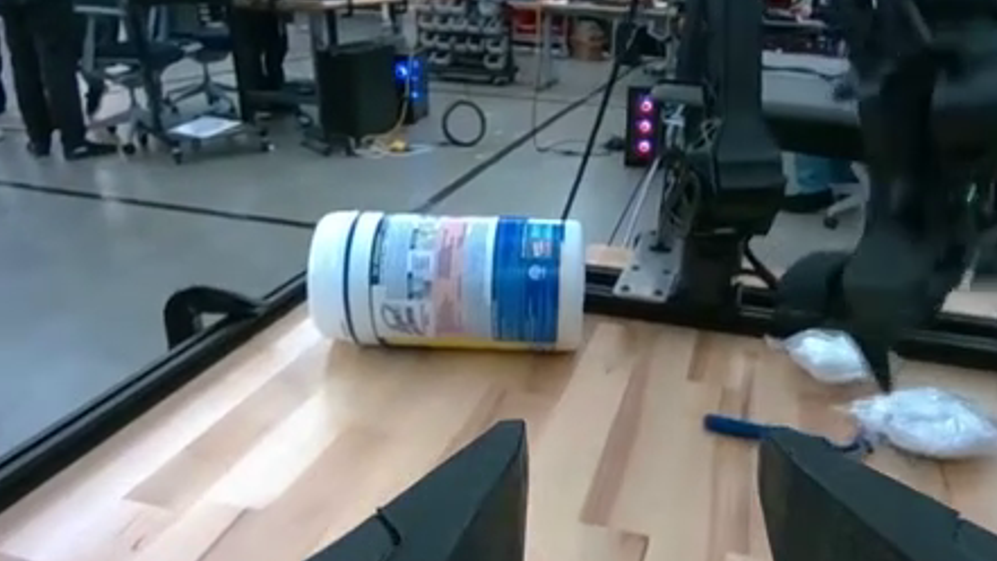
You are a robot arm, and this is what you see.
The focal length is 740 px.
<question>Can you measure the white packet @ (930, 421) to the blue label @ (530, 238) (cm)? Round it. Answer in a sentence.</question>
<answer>It's about 32 cm.</answer>
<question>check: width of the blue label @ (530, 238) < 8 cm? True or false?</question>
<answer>true</answer>
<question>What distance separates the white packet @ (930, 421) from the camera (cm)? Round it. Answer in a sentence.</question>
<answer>It's 50 cm away.</answer>
